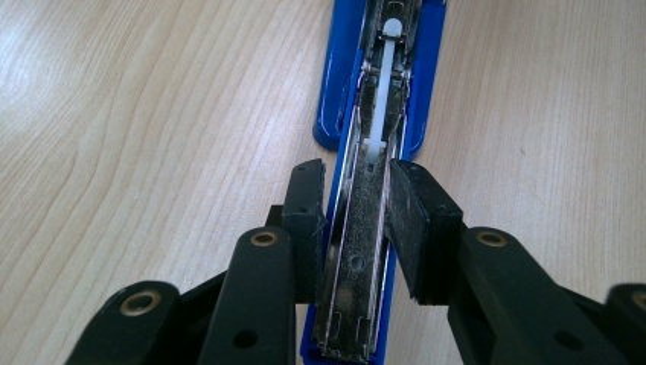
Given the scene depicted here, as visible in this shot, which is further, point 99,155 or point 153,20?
point 153,20

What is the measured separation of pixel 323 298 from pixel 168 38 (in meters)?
0.150

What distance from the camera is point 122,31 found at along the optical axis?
0.165 metres

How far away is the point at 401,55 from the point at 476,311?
98mm

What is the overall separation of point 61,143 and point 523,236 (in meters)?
0.208

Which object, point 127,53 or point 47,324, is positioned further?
point 127,53

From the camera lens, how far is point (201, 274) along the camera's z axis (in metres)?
0.133

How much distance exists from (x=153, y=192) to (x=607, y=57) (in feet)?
0.778

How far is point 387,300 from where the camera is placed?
0.098m

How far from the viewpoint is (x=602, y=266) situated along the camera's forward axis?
14.2 cm

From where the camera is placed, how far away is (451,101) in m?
0.161

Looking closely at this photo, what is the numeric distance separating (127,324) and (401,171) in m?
0.070

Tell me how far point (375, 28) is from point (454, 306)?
107 millimetres

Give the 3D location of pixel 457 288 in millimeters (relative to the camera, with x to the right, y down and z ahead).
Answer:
(30, 24, 74)

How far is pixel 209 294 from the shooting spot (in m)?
0.069

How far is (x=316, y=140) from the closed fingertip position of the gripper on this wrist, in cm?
4.8

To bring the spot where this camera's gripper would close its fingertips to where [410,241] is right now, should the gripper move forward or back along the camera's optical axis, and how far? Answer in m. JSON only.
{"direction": "back", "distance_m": 0.031}

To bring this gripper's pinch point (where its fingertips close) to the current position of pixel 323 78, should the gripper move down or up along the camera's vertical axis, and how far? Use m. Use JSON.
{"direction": "up", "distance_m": 0.050}

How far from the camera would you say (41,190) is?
14.0cm

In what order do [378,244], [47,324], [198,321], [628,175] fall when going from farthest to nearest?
[628,175] > [47,324] > [378,244] > [198,321]

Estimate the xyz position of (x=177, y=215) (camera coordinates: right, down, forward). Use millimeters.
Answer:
(-62, 14, 139)

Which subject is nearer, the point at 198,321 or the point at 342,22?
the point at 198,321

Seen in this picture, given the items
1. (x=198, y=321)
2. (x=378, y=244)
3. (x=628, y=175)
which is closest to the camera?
(x=198, y=321)

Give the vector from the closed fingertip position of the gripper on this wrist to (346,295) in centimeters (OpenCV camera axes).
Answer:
(-0.3, 2.9, -2.1)

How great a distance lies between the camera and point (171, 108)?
0.153 metres

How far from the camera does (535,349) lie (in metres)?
0.046

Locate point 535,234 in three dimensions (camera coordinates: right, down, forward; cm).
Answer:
(9.3, 2.3, 14.4)
